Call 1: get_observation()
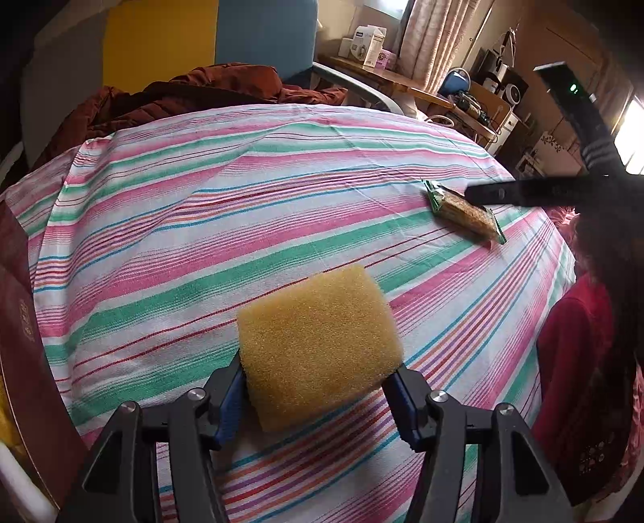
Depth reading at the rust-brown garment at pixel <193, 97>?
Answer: around 30.9 cm
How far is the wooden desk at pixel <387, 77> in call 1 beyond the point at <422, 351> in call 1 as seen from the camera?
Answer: around 56.5 cm
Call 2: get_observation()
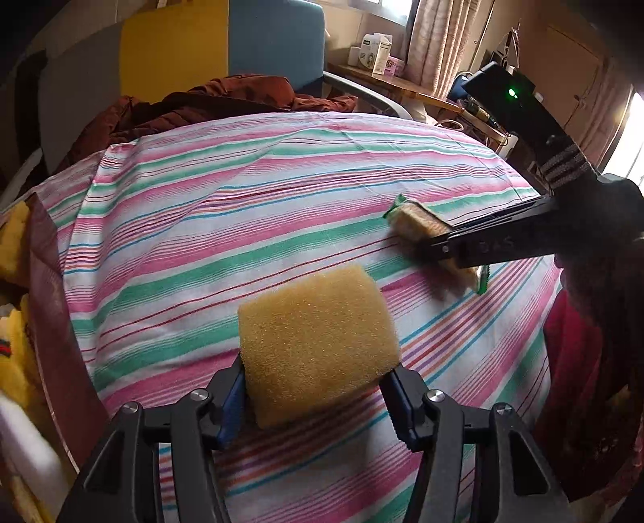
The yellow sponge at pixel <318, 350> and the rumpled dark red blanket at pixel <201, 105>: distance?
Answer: around 49.6 cm
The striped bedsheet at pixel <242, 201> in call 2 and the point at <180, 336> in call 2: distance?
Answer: around 12.4 cm
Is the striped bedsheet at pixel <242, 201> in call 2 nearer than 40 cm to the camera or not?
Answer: yes
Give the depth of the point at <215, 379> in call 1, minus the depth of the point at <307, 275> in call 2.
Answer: -8.2 cm
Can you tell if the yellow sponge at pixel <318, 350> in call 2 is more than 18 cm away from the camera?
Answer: no
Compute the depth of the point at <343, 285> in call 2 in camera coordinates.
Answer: around 10.7 cm
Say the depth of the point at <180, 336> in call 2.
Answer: around 12.4 cm
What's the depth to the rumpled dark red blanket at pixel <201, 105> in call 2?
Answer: around 34.8 cm
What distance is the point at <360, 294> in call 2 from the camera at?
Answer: around 10.5 cm
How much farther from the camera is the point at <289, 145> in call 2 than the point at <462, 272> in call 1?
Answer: 7.3 cm
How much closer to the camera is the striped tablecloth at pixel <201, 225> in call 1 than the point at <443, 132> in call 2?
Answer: 31.2 cm
